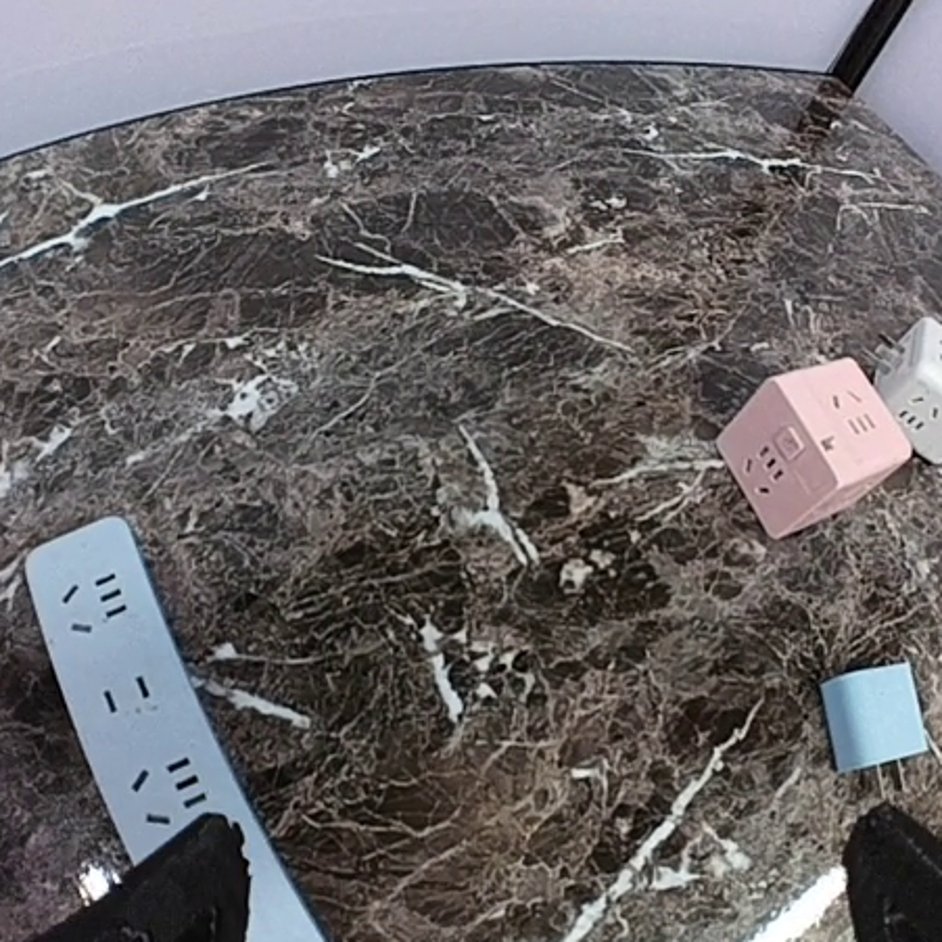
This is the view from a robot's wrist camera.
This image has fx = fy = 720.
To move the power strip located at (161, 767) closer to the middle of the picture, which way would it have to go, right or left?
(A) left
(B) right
(B)
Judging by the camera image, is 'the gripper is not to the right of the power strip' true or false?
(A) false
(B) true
(A)
